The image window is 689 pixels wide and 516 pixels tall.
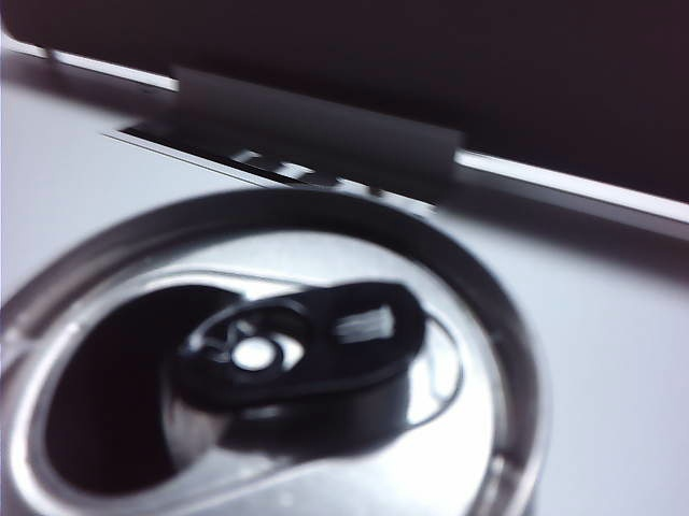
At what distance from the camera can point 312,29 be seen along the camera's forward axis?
49.5cm

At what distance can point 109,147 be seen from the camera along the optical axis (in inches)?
20.49

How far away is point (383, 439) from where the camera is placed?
188mm

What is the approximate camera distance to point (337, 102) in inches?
19.60

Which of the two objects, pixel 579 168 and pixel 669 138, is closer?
pixel 669 138

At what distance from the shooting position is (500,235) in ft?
1.343

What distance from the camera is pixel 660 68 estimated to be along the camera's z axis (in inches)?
14.44

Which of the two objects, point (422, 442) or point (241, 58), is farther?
point (241, 58)

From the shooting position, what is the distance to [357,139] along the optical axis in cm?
49.8

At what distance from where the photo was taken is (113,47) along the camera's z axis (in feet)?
2.147

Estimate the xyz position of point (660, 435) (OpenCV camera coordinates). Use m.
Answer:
(0.162, 0.094, 0.257)

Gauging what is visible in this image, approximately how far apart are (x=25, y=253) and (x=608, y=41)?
0.467 metres

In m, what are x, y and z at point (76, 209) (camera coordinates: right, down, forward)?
(-0.232, -0.040, 0.418)

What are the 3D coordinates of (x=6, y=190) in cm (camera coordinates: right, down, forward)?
(-30.7, -5.9, 43.9)

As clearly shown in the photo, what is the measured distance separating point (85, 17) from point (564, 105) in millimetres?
611

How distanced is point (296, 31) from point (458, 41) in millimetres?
173

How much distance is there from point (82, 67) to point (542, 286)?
72.6cm

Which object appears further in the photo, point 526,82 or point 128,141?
point 128,141

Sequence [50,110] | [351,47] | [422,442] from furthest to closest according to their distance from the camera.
[50,110] > [351,47] > [422,442]

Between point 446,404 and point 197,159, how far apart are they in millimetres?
396

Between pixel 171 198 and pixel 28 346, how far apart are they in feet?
0.809

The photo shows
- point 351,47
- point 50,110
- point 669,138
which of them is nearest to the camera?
point 669,138

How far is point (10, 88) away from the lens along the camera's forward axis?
2.181 feet
